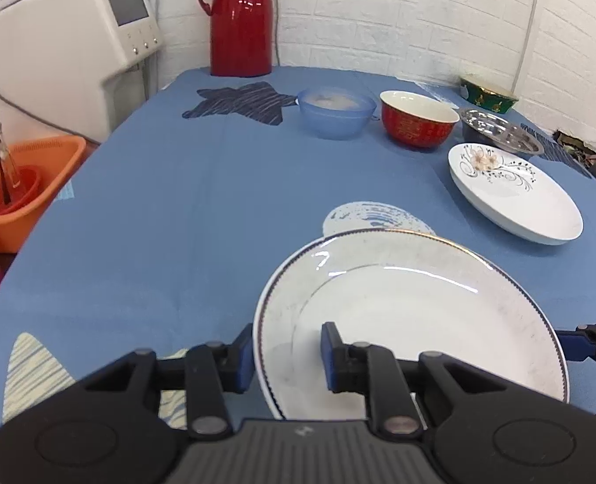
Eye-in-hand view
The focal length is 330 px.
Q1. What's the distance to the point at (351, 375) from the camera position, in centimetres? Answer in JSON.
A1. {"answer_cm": 10}

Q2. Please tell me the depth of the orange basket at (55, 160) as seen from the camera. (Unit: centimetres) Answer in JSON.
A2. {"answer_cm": 56}

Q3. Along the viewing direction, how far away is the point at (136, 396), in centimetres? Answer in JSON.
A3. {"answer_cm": 7}

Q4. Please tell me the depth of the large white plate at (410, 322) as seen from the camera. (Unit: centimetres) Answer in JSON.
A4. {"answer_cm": 18}

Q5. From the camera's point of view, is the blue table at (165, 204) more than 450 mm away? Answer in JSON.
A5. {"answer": false}

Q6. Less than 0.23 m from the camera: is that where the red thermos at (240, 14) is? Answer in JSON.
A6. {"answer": false}

